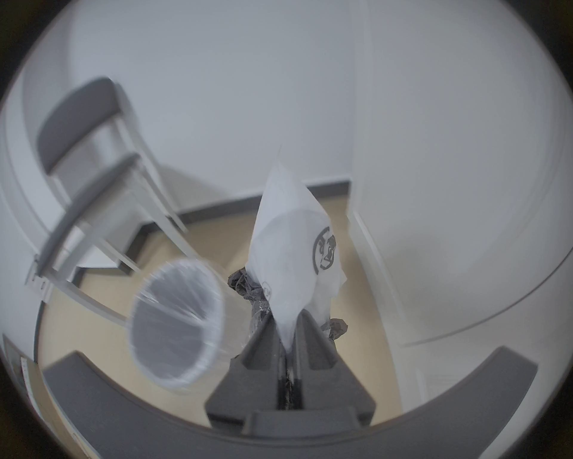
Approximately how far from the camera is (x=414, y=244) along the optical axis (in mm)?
197

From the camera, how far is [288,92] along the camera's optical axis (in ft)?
1.190

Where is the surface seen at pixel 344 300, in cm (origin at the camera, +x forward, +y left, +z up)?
(39.6, -16.4, -19.8)

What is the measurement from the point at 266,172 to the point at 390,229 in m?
0.463

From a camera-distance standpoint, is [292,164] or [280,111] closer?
[280,111]

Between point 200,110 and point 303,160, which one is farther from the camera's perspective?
point 303,160

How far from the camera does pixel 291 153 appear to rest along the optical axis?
1.693 ft

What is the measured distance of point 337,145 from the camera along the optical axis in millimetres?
496

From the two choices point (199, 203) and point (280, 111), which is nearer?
point (280, 111)

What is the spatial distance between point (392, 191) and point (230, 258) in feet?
1.753

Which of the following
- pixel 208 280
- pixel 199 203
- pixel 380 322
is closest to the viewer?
pixel 208 280

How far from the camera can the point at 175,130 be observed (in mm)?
402

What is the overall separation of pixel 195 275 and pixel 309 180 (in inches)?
20.42

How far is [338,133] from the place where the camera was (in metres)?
0.463

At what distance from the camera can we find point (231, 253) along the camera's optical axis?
1.853 ft

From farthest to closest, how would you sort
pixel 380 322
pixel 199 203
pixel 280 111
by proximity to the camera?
pixel 199 203, pixel 280 111, pixel 380 322

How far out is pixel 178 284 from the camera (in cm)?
25.9

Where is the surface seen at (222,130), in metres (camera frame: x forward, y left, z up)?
(0.432, 0.212, 0.326)

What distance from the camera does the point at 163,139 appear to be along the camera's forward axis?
1.357 ft

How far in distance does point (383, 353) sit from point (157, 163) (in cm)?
97.3

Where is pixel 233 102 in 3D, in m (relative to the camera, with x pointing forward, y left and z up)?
(0.371, 0.160, 0.385)

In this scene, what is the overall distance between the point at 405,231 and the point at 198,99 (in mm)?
629

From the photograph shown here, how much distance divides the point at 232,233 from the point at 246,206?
131 mm
